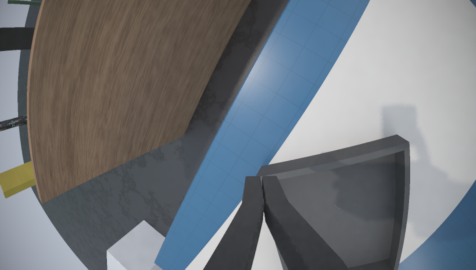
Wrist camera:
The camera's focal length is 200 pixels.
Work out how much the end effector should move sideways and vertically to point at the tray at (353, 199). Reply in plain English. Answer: Go 0.125 meters to the right and 0.078 meters down.
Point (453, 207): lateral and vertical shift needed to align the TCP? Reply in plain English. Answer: Adjust 0.300 meters to the right and 0.089 meters down.
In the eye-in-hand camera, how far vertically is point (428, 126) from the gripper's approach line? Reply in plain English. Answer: Shift 0.020 meters up to line up.
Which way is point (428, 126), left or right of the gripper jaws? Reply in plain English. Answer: Right!
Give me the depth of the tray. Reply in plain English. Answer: Its depth is about 0.208 meters.
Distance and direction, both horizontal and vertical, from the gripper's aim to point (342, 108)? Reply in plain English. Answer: Move 0.096 meters to the right and 0.027 meters up.
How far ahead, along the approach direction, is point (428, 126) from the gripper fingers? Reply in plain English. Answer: Roughly 0.065 meters.
